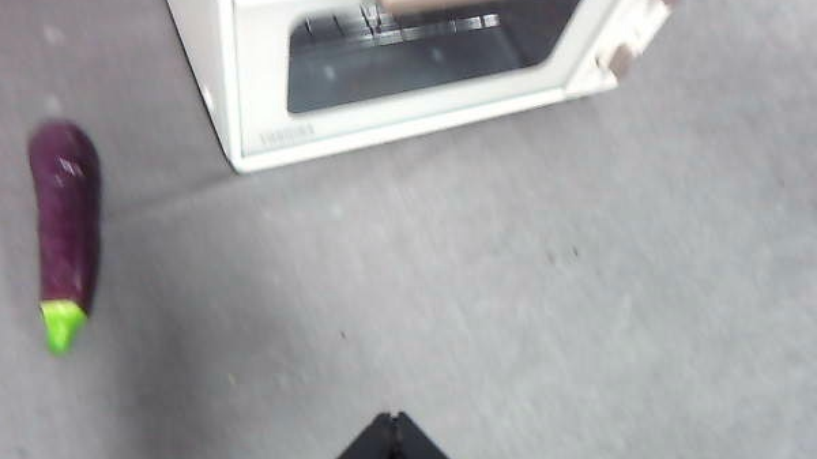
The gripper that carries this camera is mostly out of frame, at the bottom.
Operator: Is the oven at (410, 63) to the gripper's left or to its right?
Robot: right
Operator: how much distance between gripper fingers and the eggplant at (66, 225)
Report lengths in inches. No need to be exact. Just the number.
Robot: 15
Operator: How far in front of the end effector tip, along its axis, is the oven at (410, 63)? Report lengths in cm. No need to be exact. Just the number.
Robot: 40
